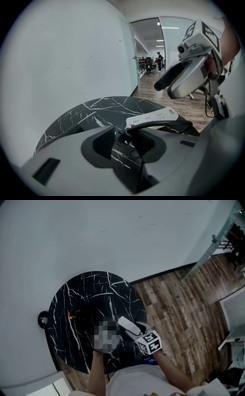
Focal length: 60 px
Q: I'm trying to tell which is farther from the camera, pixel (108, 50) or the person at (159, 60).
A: person at (159, 60)
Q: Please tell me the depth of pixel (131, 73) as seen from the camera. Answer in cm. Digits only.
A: 134.5
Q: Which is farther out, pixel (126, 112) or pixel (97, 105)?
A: pixel (97, 105)
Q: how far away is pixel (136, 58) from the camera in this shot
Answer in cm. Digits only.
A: 101.8
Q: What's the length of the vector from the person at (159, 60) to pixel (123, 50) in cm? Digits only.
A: 314.0
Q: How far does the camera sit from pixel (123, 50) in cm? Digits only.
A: 92.7
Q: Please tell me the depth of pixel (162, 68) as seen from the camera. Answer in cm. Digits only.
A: 303.4
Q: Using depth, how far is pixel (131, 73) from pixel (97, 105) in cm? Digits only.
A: 126.0
